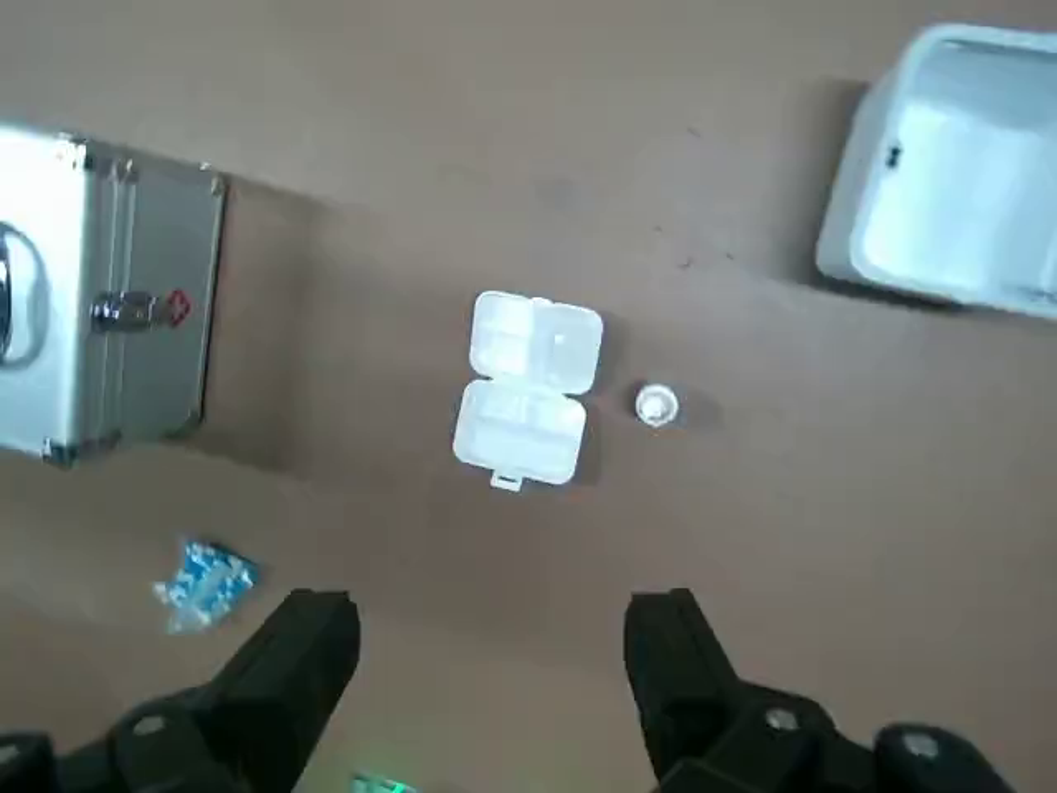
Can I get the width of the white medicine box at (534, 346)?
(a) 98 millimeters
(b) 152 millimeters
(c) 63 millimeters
(a)
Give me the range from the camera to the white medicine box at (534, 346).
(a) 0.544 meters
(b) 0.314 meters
(a)
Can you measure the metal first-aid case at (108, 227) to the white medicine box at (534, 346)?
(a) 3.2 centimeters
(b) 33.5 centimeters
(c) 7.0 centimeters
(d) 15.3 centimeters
(b)
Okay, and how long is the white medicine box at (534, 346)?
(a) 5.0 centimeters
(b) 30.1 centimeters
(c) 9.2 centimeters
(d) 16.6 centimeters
(d)
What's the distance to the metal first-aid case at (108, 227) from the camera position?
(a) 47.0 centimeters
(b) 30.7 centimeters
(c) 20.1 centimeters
(a)
